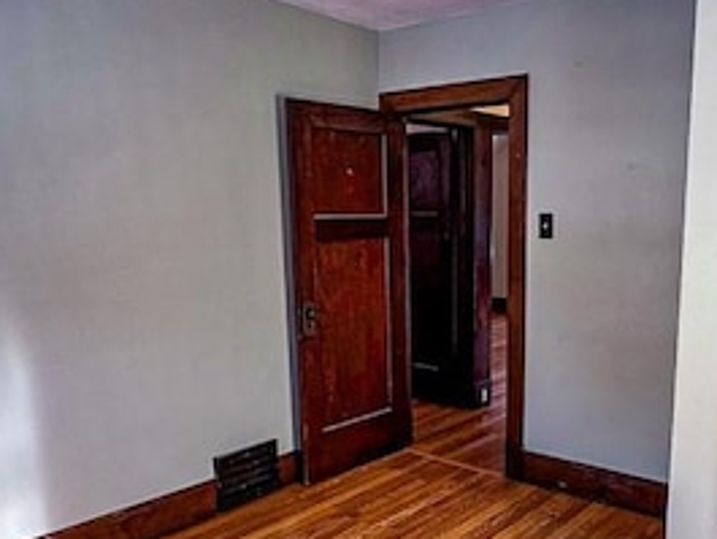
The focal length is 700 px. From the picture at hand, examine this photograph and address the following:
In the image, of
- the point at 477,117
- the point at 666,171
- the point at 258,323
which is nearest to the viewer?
the point at 666,171

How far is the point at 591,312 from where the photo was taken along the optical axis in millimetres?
3137

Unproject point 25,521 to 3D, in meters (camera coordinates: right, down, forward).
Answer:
(-1.19, 0.94, 2.72)

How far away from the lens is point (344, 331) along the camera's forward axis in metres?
3.71

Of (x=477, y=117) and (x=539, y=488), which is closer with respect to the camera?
(x=539, y=488)

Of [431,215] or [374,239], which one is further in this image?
[431,215]

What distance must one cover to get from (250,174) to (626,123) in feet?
5.57

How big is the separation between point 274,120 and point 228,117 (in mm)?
246

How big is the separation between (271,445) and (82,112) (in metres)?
1.67

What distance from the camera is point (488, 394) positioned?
4.93 metres

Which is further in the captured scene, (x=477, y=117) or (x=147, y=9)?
(x=477, y=117)

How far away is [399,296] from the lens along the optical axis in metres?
3.95

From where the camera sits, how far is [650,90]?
290cm

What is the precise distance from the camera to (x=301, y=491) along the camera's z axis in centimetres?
345

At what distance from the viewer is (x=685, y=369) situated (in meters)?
2.03

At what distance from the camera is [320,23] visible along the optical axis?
365 cm

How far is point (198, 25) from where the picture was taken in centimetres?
317

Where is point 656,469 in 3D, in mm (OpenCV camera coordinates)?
(1349, 906, 2926)

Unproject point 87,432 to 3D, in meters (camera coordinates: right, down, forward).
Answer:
(-1.02, 0.65, 2.87)

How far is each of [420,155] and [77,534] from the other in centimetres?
317

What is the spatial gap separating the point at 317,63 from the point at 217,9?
0.57 meters

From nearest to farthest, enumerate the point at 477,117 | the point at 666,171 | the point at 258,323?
the point at 666,171
the point at 258,323
the point at 477,117

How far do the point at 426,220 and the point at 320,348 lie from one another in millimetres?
1658
